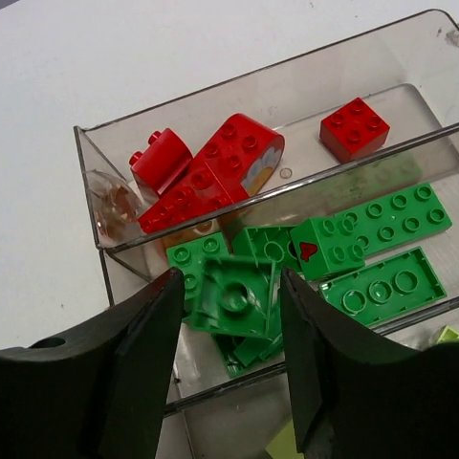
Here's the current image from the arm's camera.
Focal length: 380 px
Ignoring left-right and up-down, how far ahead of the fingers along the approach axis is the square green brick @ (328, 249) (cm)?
4.1cm

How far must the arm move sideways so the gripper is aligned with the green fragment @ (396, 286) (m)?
0.091m right

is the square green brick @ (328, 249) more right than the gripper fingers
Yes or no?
Yes

